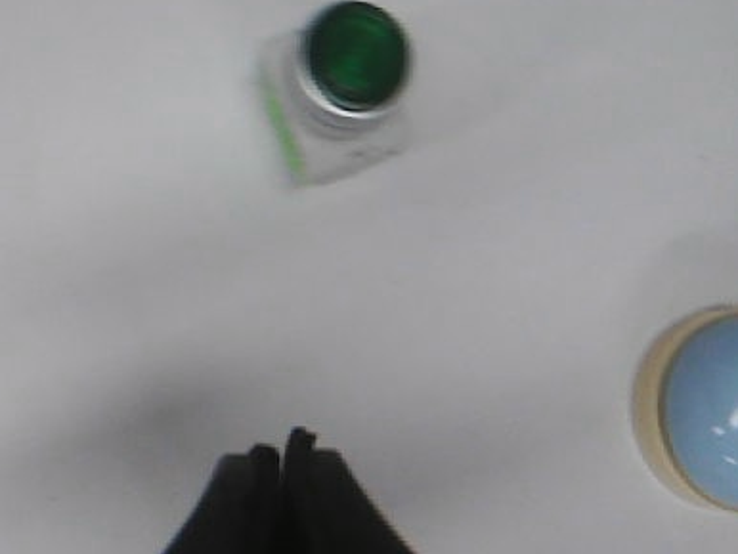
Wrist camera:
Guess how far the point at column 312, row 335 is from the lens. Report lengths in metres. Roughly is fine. 0.29 metres
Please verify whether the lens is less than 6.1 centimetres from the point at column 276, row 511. nope
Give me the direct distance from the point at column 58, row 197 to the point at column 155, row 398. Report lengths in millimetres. 67 millimetres
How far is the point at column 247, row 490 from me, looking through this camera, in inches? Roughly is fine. 4 inches
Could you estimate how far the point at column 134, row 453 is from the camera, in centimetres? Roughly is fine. 27 centimetres
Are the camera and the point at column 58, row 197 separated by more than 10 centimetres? yep
